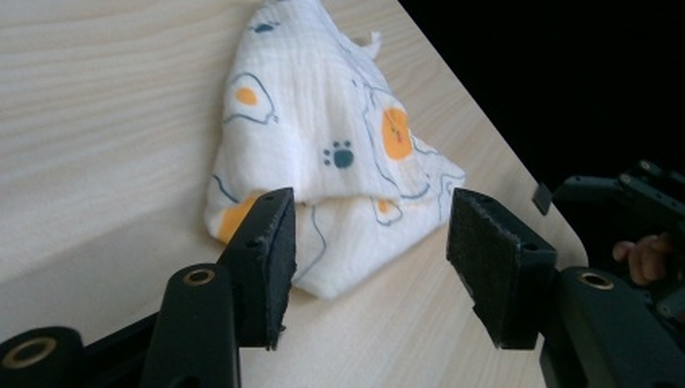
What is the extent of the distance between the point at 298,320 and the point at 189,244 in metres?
0.057

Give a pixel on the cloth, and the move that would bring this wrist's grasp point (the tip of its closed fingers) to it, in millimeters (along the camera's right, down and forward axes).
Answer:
(323, 152), offset (-19, -28, 61)

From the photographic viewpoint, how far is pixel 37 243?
0.115 meters

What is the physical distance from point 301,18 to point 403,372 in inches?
7.82

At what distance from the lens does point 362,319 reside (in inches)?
6.93

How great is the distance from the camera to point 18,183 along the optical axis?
0.119 m

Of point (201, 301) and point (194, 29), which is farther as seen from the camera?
point (194, 29)

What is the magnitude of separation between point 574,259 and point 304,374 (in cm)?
33.0

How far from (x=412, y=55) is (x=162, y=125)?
0.268 m

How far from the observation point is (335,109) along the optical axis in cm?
18.0

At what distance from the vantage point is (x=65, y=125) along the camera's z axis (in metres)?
0.135

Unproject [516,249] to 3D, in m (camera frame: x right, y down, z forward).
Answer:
(0.035, 0.011, 0.071)

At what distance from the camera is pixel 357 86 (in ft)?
0.632

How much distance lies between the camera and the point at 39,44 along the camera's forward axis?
0.143m

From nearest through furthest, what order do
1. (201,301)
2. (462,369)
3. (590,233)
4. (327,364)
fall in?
1. (201,301)
2. (327,364)
3. (462,369)
4. (590,233)

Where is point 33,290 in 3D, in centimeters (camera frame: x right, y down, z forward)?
(-9.8, 3.0, 11.0)

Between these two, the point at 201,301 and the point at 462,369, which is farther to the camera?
the point at 462,369

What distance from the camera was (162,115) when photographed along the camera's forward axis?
161 mm
